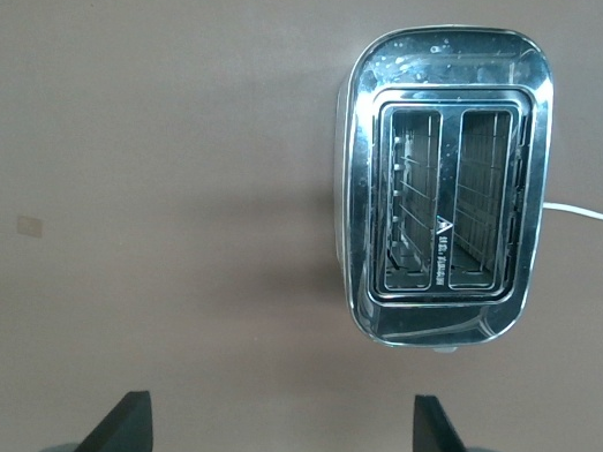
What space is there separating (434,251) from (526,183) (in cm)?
8.6

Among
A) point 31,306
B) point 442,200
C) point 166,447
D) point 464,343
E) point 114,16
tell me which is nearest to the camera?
point 442,200

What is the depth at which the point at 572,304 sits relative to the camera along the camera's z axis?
547 millimetres

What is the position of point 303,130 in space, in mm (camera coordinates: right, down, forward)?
(3, -107, 509)

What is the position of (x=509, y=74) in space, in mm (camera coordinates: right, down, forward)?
(148, -108, 316)

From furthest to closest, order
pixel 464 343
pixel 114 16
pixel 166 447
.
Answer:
pixel 166 447 > pixel 114 16 > pixel 464 343

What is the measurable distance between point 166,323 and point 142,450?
444 millimetres

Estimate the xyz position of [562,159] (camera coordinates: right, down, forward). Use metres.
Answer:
(0.303, -0.077, 0.508)

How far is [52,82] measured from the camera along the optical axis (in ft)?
1.66

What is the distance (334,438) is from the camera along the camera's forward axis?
0.60 m

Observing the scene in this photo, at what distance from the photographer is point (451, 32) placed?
1.040 ft

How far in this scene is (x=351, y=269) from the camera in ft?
1.18

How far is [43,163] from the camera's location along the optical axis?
52.5 cm

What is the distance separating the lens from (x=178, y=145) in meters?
0.52

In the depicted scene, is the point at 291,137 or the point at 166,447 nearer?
the point at 291,137

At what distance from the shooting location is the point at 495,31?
1.037ft

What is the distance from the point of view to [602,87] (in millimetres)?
489

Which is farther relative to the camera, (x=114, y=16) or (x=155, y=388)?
(x=155, y=388)

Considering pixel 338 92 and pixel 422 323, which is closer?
pixel 422 323

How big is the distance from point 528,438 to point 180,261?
527 mm

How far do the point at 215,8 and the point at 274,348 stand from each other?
0.40m

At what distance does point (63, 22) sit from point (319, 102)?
0.29 metres

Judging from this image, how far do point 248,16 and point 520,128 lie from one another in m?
0.31
